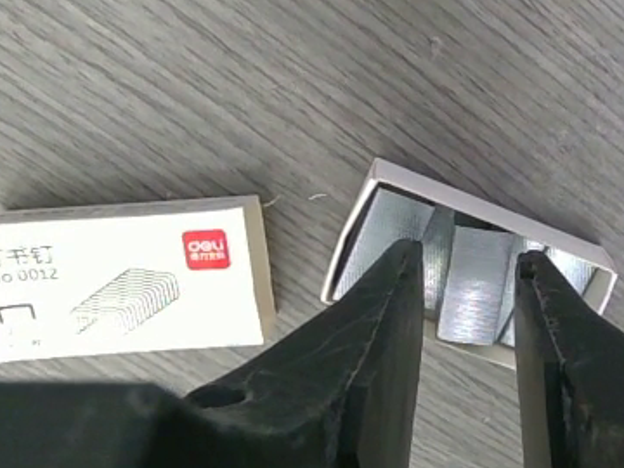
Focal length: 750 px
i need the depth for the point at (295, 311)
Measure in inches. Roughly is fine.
7in.

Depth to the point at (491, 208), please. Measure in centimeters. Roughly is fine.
16cm.

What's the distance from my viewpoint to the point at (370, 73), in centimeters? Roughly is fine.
15cm.

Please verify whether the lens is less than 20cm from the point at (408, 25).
Yes.

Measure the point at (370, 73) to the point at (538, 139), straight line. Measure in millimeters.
38mm.

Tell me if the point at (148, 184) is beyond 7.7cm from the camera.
Yes.

